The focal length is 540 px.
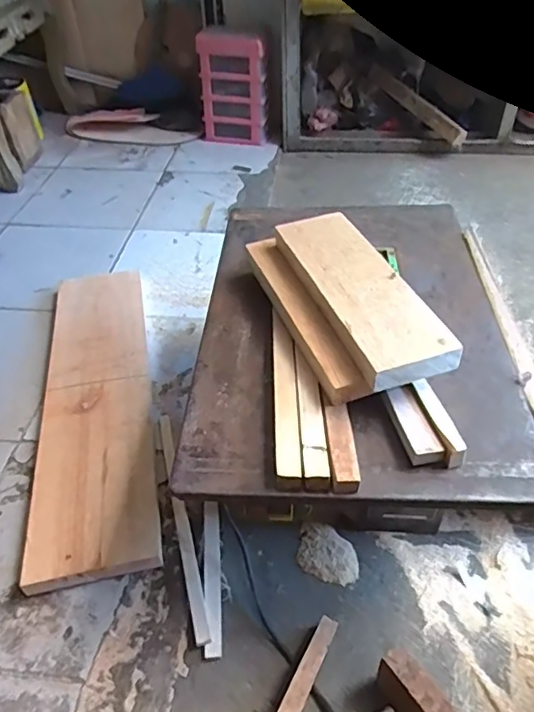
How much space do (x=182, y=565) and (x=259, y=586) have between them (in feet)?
0.316

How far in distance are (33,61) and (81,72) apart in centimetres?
13.5

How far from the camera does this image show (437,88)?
1.455m

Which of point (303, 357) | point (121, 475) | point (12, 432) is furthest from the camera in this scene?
point (12, 432)

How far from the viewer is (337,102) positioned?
1429 millimetres

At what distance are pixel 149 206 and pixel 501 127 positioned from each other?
0.933 m

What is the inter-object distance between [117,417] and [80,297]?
1.058 feet

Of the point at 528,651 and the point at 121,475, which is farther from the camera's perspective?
the point at 121,475

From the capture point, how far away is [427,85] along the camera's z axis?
145.8cm

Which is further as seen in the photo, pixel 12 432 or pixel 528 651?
pixel 12 432

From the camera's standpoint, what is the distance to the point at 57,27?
1604 millimetres

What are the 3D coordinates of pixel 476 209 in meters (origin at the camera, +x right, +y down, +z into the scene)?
(0.483, -0.338, 1.237)

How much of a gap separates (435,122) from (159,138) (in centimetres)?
77.0

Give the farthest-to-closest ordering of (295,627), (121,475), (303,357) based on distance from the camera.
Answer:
(121,475) > (295,627) > (303,357)

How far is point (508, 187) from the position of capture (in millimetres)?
1311

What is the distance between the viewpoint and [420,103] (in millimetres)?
1416

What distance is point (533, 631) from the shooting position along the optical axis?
0.589 meters

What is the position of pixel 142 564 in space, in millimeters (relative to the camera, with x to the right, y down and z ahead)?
(-146, 245, 629)

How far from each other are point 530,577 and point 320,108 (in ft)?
4.028

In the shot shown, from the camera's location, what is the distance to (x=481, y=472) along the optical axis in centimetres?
46.7

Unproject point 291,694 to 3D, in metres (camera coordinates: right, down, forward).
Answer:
(0.024, 0.331, 0.523)

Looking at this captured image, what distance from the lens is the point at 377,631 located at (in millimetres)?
599

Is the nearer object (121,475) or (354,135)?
(121,475)
